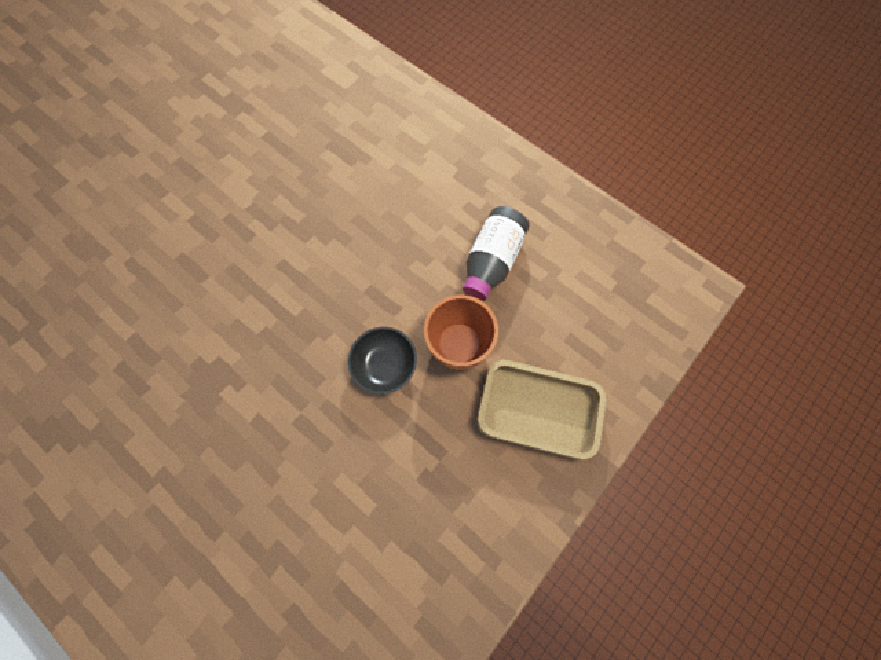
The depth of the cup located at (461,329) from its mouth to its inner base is 5 centimeters.
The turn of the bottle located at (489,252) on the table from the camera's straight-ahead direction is 26°.
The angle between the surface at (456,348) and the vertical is 90°.
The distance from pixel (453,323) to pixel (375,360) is 10 centimeters.
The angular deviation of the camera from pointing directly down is 17°.
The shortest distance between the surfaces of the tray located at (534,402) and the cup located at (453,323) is 1 centimeter.
